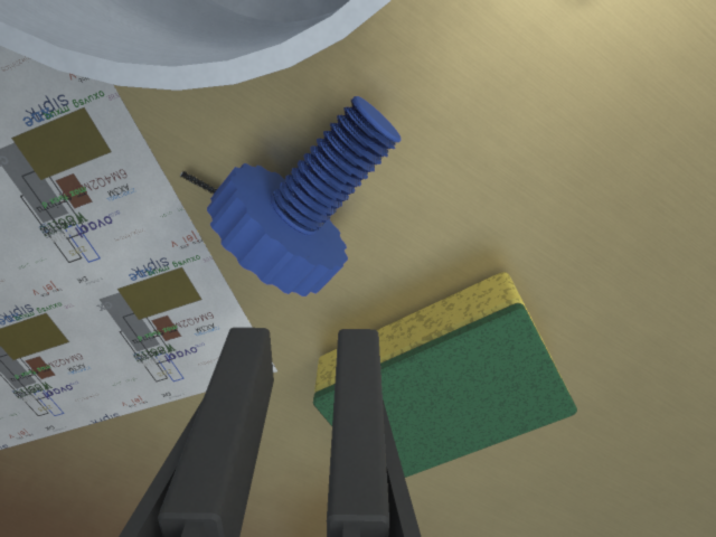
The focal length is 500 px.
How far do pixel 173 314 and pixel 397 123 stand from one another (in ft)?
0.407

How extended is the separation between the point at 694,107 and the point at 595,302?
8.1 cm

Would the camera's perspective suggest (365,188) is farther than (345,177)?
Yes

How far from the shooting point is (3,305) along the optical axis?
216mm

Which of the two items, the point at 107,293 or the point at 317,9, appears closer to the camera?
the point at 317,9

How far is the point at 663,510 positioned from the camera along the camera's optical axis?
10.78 inches

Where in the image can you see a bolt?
(198, 181)

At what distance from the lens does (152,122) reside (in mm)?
177

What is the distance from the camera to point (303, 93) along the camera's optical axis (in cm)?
17.1

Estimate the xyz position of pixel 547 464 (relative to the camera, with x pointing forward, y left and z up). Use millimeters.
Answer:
(258, -98, -101)

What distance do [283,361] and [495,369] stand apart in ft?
0.309

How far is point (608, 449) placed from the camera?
0.825ft

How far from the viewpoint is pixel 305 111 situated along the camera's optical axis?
0.571ft

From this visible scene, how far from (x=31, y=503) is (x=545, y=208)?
1.022 ft

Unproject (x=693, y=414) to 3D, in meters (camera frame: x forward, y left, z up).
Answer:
(0.239, -0.160, -0.070)

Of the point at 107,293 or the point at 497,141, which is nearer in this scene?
the point at 497,141

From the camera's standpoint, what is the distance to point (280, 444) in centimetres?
25.5

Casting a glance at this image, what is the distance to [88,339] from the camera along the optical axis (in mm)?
224

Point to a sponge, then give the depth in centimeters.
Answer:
(461, 376), 19.2 centimeters
